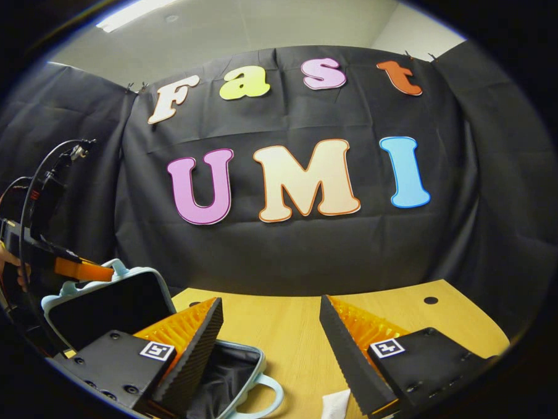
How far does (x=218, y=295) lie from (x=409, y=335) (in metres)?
0.82

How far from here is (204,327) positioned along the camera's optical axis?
3.76 inches

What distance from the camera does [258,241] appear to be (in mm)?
734

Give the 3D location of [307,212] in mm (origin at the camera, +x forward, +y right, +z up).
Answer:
(708, 104, -14)

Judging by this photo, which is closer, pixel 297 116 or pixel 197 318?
pixel 197 318

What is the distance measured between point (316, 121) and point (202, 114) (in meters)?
0.51

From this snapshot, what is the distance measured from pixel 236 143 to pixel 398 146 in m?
0.65

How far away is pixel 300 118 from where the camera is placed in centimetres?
71.5

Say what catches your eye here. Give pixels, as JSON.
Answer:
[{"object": "white tube", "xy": [333, 409]}]

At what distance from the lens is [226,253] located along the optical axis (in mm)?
753

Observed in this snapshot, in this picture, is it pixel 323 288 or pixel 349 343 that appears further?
pixel 323 288

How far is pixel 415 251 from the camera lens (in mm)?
627

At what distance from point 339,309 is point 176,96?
1.19m

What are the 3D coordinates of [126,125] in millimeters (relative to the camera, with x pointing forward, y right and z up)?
(841, -930, 611)

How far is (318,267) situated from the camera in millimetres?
702

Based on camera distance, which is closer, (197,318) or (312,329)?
(197,318)

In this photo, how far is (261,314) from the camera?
583mm

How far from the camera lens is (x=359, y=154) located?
2.226 feet
